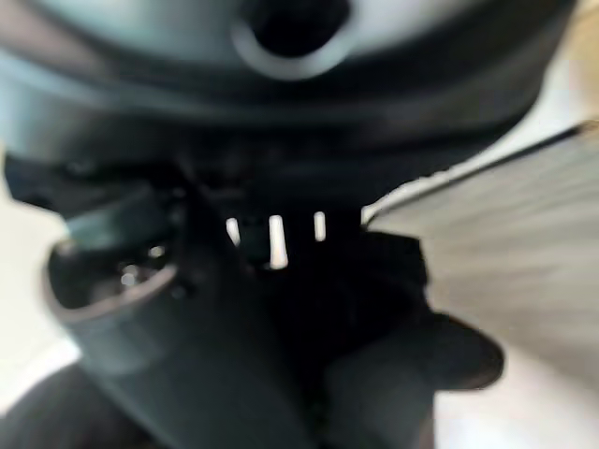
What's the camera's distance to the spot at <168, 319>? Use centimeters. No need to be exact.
roughly 5 cm
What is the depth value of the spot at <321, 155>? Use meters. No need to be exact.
roughly 0.06 m
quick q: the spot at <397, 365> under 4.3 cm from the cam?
no
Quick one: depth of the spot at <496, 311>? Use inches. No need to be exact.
roughly 9 in
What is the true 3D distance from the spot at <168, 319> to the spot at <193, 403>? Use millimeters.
roughly 20 mm
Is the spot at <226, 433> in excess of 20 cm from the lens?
no
